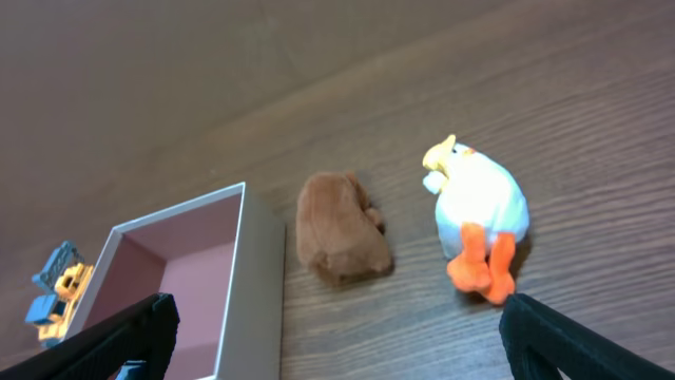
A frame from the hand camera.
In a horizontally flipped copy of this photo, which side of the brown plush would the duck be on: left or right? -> left
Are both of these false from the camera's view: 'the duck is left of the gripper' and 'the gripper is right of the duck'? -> yes
